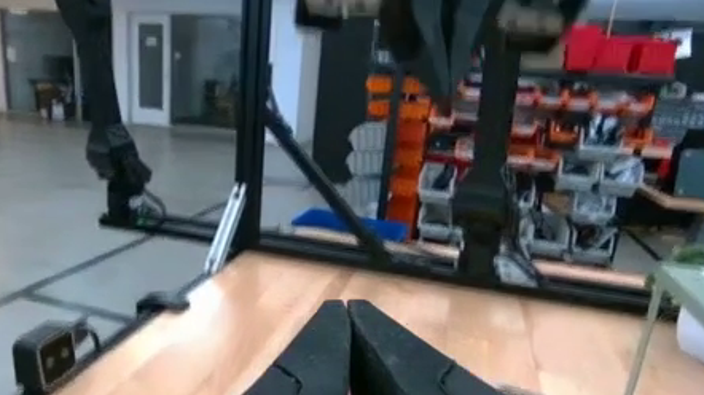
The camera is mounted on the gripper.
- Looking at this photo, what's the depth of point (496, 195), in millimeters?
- Roughly 725 mm.
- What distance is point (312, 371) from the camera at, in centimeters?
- I'd estimate 7.0 cm.
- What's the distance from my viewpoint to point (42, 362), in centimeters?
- It's roughly 39.5 cm from the lens.
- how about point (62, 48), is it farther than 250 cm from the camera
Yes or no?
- Yes.
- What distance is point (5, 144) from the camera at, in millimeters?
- I'd say 4936 mm.
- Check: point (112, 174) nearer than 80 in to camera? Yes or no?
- Yes.
